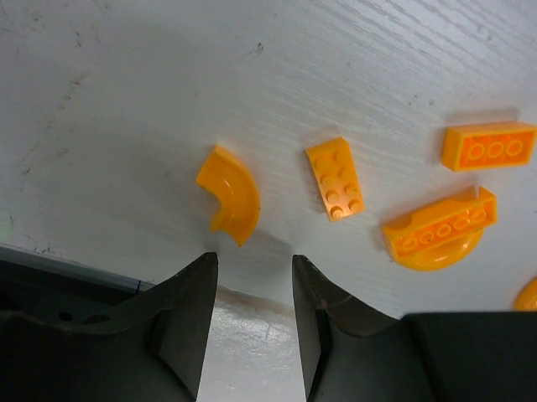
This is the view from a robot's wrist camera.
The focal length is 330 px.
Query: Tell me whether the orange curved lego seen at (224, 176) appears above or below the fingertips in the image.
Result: Above
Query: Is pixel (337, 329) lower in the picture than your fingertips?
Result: Yes
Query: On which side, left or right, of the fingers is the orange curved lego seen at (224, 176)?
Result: Left
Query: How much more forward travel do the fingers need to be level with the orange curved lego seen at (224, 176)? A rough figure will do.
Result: 1 centimetre
